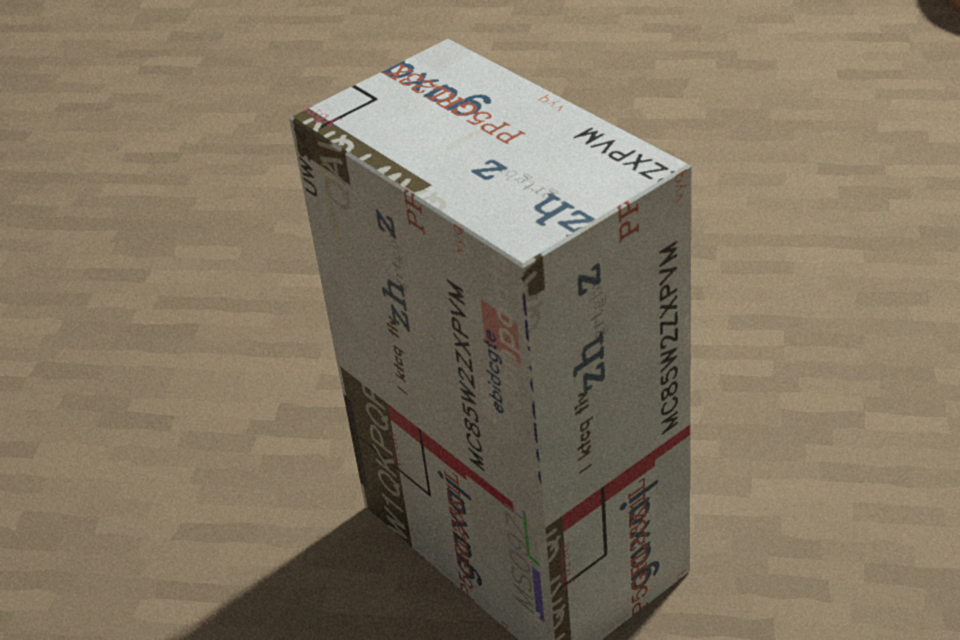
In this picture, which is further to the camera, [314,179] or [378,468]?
[378,468]

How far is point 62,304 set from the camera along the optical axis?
66.7cm

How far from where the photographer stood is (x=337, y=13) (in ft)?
2.79

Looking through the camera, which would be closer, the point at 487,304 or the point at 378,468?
the point at 487,304

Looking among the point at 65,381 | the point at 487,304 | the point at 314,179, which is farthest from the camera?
the point at 65,381

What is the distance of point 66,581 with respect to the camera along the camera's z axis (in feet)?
1.78

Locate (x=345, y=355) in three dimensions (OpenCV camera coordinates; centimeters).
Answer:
(-4.4, 1.2, 50.3)

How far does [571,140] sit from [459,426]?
95 mm

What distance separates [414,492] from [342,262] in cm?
9.0

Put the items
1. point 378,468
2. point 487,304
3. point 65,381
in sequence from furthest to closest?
point 65,381 → point 378,468 → point 487,304

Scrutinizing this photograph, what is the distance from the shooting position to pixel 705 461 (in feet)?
1.84

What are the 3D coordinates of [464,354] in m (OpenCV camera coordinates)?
(-0.004, 0.010, 0.435)

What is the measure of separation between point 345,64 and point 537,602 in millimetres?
406

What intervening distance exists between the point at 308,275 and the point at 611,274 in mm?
278

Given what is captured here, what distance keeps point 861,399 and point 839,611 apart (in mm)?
104

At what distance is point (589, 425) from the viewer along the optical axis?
439 millimetres

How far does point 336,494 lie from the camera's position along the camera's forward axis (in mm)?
564

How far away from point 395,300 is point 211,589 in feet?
0.48

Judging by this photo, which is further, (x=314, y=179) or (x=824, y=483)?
(x=824, y=483)

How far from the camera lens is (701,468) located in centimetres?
55.8

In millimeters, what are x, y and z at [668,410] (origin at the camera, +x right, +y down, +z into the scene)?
(57, 28, 464)

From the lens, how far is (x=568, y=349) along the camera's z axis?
415mm

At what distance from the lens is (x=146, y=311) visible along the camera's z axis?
2.158 feet
